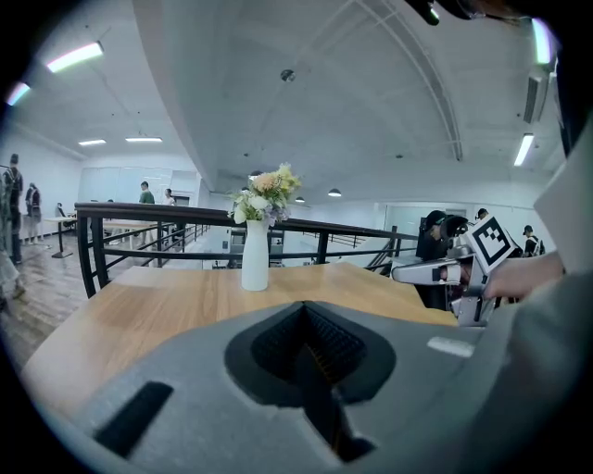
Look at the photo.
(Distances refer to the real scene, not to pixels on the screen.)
Distance (the point at (233, 334), the point at (415, 159)) = 4.6 m
3D dist the point at (393, 262) to the point at (222, 164) = 5.1 m
camera-to-point at (174, 180) distance = 3.2 m
direct distance the point at (415, 166)–the point at (375, 112) = 2.2 m
measured depth of the point at (222, 164) = 4.0 m
